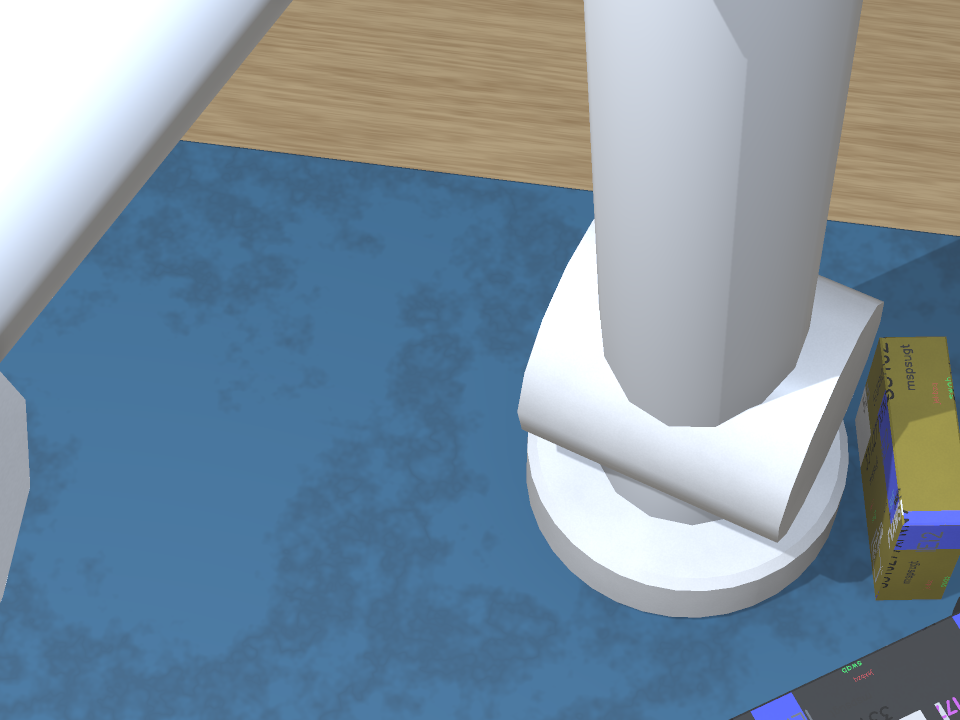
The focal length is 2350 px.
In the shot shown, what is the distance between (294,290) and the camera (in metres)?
1.08

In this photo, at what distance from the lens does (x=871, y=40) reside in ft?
7.39

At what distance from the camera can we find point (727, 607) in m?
0.99

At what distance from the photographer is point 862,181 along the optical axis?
85.48 inches

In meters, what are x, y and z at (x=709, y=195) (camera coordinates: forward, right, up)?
(0.714, 0.070, 0.050)

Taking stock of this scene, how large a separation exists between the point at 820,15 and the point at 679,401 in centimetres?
27.0

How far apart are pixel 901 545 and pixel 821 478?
0.05m

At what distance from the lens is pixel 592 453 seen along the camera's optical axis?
940mm

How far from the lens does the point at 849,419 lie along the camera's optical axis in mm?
1047

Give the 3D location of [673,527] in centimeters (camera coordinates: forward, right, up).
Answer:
(98.1, 8.1, -7.0)

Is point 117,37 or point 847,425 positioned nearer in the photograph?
point 117,37

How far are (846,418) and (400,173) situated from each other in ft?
0.79

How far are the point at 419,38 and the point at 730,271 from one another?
4.992 feet

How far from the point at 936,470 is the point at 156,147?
2.035ft

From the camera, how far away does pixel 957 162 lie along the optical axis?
7.159 ft

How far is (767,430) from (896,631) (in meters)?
0.15

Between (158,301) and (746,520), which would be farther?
(158,301)

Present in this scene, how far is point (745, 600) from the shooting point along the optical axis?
0.99 m

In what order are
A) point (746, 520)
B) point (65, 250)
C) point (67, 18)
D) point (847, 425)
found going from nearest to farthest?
point (67, 18)
point (65, 250)
point (746, 520)
point (847, 425)

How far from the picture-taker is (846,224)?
1099mm

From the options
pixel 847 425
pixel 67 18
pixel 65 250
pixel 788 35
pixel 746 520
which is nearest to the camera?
pixel 67 18

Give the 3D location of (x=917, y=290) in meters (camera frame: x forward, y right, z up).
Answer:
(1.081, 0.201, 0.032)
